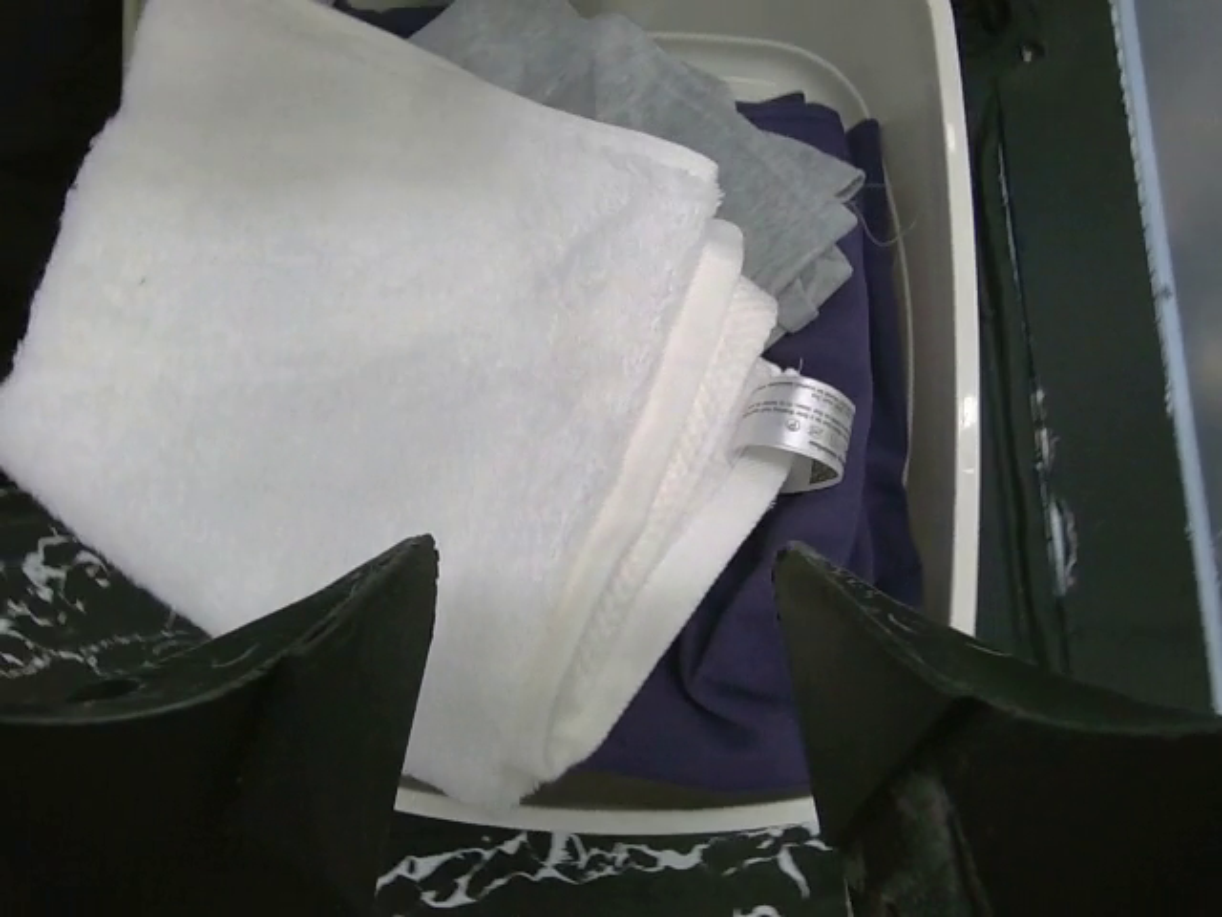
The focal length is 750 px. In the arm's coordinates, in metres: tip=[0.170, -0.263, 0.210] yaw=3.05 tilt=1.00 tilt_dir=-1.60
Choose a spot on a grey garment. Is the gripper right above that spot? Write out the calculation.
Grey garment: at (596, 67)
Where the gripper would land: (629, 563)
Offset right in the picture ≈ -0.018 m
Offset up in the picture ≈ 0.199 m
Picture right, in the arm's axes = (cos(yaw), sin(yaw)) = (cos(3.05), sin(3.05)) = (-0.996, 0.091)
Picture up, in the arm's axes = (-sin(yaw), cos(yaw)) = (-0.091, -0.996)
Move = offset right × picture right + offset up × picture up = -0.018 × (-0.996, 0.091) + 0.199 × (-0.091, -0.996) = (0.000, -0.200) m
Goal = tip + move = (0.170, -0.263) + (0.000, -0.200) = (0.170, -0.463) m
Length of the move = √(0.000² + (-0.200)²) = 0.200 m
Lined up (within 0.02 m)? 0.200 ≥ 0.02, so no
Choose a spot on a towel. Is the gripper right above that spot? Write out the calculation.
Towel: at (367, 297)
Where the gripper would land: (629, 563)
Offset right in the picture ≈ -0.083 m
Offset up in the picture ≈ 0.083 m
Picture right, in the arm's axes = (cos(yaw), sin(yaw)) = (cos(3.05), sin(3.05)) = (-0.996, 0.091)
Picture up, in the arm's axes = (-sin(yaw), cos(yaw)) = (-0.091, -0.996)
Move = offset right × picture right + offset up × picture up = -0.083 × (-0.996, 0.091) + 0.083 × (-0.091, -0.996) = (0.075, -0.090) m
Goal = tip + move = (0.170, -0.263) + (0.075, -0.090) = (0.245, -0.353) m
Length of the move = √(0.075² + (-0.090)²) = 0.117 m
Lined up (within 0.02 m)? 0.117 ≥ 0.02, so no
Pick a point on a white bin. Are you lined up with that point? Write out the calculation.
White bin: at (875, 58)
Where the gripper would land: (629, 563)
Offset right in the picture ≈ 0.100 m
Offset up in the picture ≈ 0.218 m
Picture right, in the arm's axes = (cos(yaw), sin(yaw)) = (cos(3.05), sin(3.05)) = (-0.996, 0.091)
Picture up, in the arm's axes = (-sin(yaw), cos(yaw)) = (-0.091, -0.996)
Move = offset right × picture right + offset up × picture up = 0.100 × (-0.996, 0.091) + 0.218 × (-0.091, -0.996) = (-0.119, -0.208) m
Goal = tip + move = (0.170, -0.263) + (-0.119, -0.208) = (0.051, -0.471) m
Length of the move = √((-0.119)² + (-0.208)²) = 0.240 m
Lined up (within 0.02 m)? 0.240 ≥ 0.02, so no
